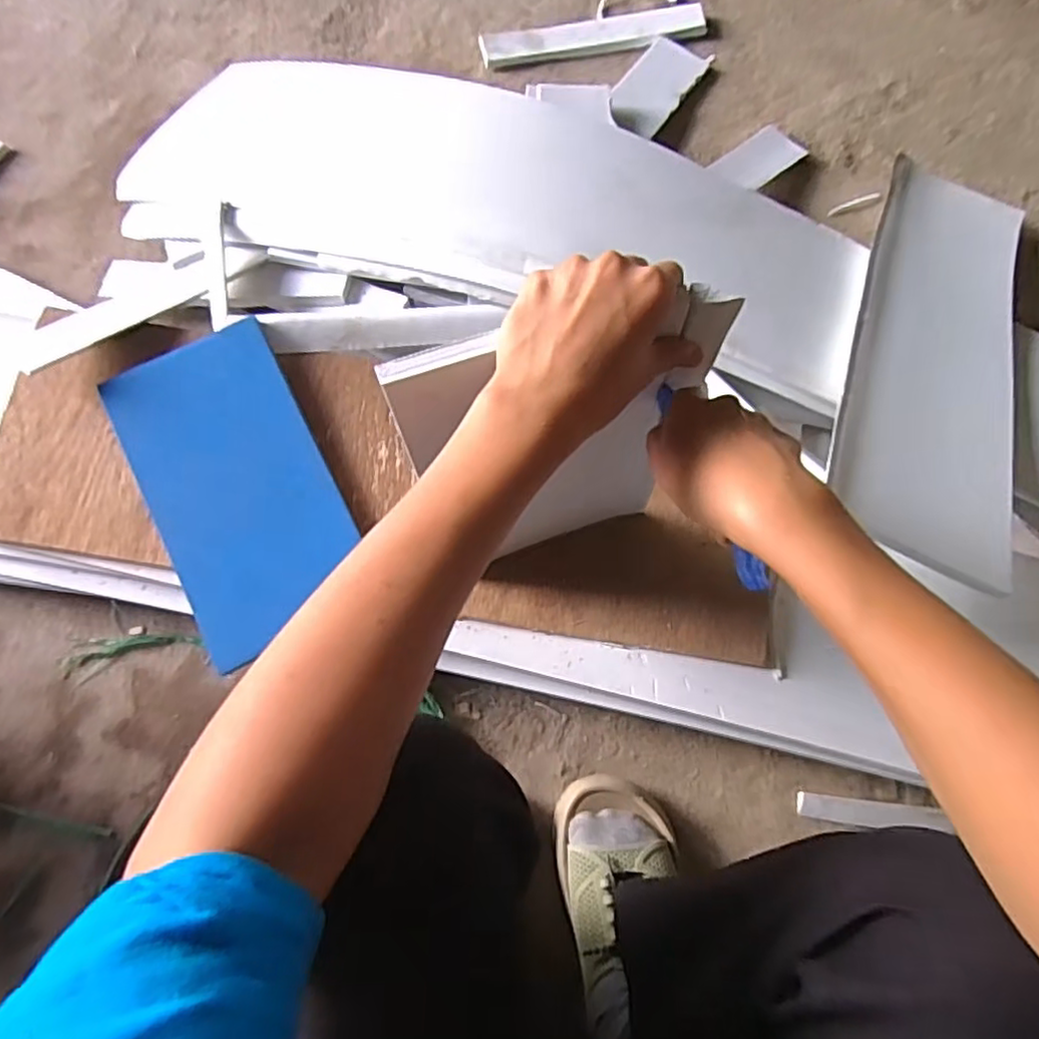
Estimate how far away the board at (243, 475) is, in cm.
58.1
